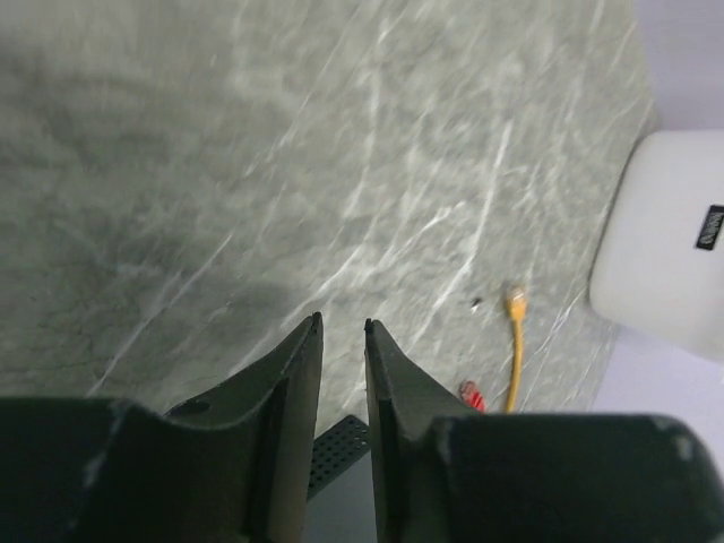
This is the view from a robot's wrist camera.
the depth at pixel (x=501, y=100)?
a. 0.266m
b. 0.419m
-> a
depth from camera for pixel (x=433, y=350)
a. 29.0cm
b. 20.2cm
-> a
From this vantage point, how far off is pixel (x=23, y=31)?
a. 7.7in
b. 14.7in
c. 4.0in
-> c
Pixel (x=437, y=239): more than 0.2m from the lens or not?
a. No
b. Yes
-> b
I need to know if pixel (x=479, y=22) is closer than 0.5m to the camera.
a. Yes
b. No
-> a
